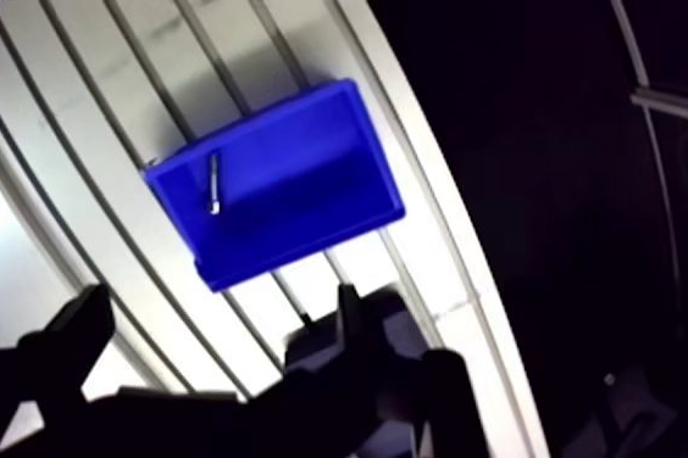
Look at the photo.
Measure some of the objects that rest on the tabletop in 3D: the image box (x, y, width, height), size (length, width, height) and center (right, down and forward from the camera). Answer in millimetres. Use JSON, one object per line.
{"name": "blue plastic bin", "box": [145, 80, 260, 211], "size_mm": [163, 104, 71], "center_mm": [-54, -35, 340]}

